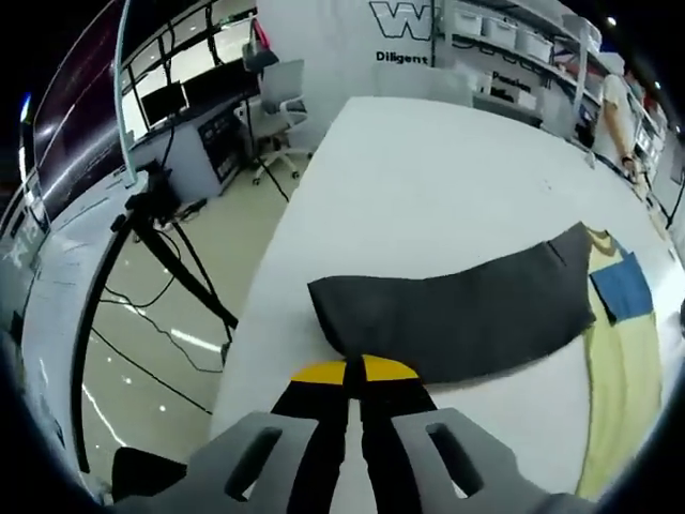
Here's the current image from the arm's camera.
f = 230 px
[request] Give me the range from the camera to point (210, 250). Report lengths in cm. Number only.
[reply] 133.8
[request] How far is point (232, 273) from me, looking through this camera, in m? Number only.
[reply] 1.206
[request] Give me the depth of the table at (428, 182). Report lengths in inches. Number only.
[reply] 12.1
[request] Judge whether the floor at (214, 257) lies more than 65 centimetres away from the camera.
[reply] Yes
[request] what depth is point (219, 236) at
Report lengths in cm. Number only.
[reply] 141.1
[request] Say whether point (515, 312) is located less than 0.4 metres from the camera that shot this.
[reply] Yes
